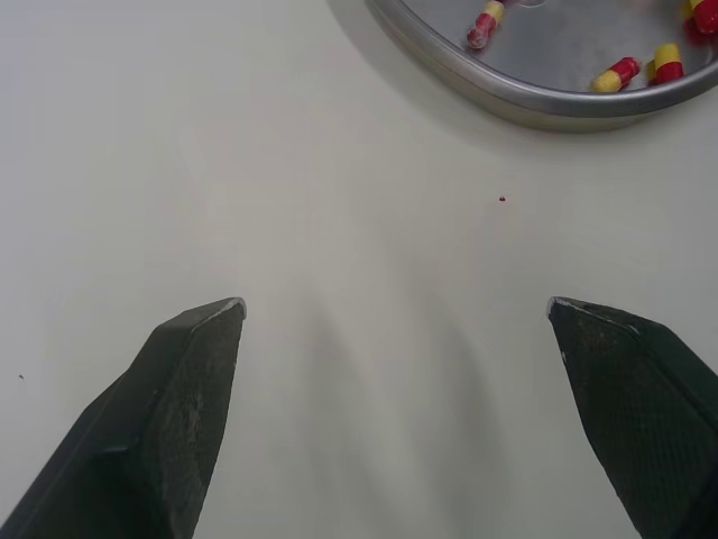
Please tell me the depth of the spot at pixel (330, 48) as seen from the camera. 7.1 inches, roughly.
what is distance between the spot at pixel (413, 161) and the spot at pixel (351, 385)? Close to 3.2 inches.
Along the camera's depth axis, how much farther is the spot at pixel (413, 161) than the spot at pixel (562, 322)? Just about 2.6 inches.
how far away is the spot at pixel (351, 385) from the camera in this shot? Its depth is about 5.6 inches.
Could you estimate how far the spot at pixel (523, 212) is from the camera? 6.0 inches or so.
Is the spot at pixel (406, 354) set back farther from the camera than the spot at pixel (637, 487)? Yes
